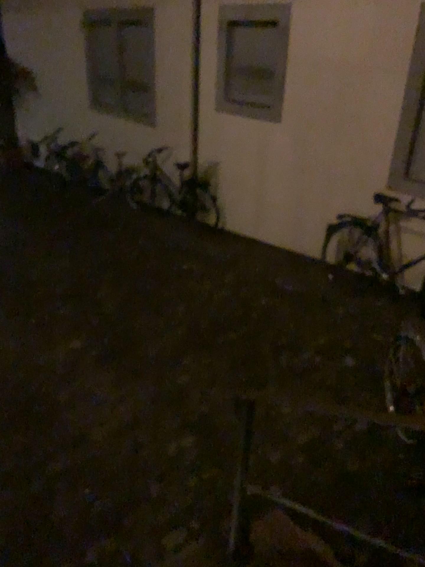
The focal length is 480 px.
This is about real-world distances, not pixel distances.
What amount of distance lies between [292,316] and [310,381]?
39.5 inches

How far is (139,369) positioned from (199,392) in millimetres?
522

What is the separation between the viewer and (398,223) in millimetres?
4523

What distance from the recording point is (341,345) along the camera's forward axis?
3.83 metres

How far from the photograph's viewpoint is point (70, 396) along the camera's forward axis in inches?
129

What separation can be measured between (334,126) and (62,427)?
3.66 meters

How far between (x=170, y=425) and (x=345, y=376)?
1.29m

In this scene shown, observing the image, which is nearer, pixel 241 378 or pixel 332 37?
pixel 241 378

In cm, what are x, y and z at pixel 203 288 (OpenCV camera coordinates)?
(-8, 11, 481)

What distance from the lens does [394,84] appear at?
418 centimetres

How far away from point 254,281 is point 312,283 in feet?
1.91

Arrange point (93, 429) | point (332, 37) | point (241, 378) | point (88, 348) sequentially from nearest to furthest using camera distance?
point (93, 429) → point (241, 378) → point (88, 348) → point (332, 37)

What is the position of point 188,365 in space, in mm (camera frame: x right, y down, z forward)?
(-177, 664, 3615)

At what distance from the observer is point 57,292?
15.4ft

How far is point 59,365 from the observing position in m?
3.61

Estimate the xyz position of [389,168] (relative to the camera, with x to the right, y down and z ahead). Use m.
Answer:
(1.64, -1.00, 4.42)

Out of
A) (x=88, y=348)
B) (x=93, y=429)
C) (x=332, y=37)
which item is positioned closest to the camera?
(x=93, y=429)

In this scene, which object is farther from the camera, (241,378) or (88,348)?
(88,348)

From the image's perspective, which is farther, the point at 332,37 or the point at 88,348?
the point at 332,37

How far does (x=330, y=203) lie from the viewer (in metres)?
4.99

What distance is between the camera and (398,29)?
402 centimetres

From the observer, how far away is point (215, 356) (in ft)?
12.2

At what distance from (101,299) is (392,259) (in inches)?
111
